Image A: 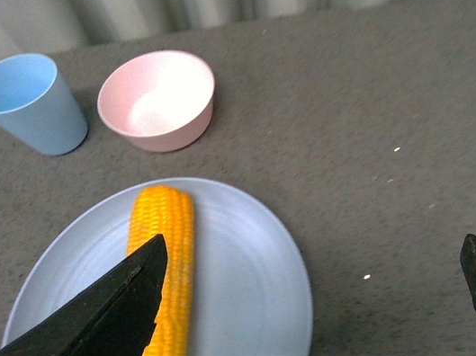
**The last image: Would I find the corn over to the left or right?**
Left.

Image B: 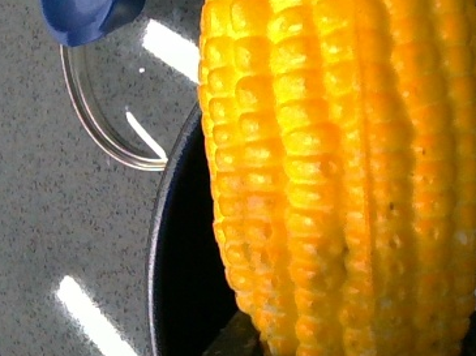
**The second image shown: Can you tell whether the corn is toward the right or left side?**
Right.

